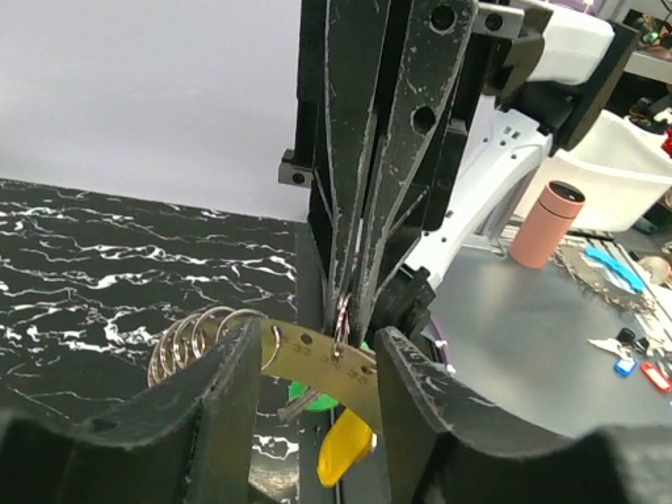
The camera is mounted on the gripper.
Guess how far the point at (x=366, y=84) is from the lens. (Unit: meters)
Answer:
0.179 m
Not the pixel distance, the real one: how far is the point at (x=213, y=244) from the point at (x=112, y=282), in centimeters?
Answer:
14.8 cm
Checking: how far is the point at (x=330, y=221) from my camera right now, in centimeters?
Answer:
18.9 cm
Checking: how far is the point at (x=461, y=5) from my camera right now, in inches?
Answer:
6.7 in
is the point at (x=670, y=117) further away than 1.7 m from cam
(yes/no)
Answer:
no
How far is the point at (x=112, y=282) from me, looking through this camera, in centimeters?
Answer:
61.0 cm
